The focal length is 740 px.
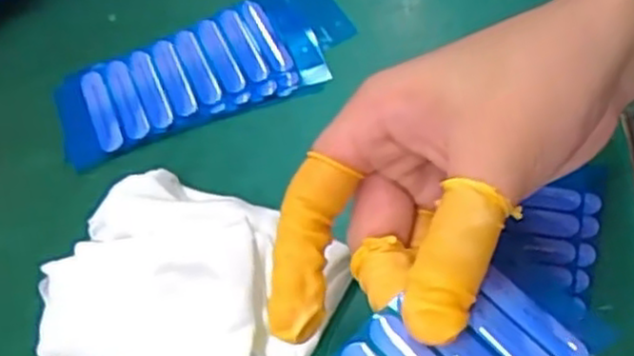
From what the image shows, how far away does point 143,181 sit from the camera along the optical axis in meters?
0.307

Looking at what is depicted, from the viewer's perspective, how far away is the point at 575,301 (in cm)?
26.4

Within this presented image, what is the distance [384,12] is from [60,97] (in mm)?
160

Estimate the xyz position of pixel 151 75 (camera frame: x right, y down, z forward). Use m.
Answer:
(-0.075, -0.048, 0.367)

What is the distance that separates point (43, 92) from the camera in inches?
15.25

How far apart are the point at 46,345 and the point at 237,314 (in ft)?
0.251

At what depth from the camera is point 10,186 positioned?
36.2 centimetres

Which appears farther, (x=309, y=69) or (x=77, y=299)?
(x=309, y=69)

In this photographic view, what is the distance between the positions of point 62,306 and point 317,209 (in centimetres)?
11.2

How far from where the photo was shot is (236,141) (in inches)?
13.56

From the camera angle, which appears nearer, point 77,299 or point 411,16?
point 77,299

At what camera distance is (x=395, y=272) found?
0.236 meters

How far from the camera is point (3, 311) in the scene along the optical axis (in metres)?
0.328

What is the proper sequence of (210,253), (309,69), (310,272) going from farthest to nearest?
(309,69) > (210,253) > (310,272)

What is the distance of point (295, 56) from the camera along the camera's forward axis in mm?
359

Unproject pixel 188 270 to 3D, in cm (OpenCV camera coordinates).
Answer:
(-4.3, 3.2, 27.3)

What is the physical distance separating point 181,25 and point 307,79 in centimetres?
7.9

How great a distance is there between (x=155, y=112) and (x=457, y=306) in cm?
19.3

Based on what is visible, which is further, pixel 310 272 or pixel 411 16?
pixel 411 16

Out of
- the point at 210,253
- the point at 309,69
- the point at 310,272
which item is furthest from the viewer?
the point at 309,69

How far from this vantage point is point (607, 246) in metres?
0.275

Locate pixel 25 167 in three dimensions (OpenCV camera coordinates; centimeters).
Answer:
(-12.9, -0.6, 36.6)

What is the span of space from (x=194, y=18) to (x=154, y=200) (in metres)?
0.129
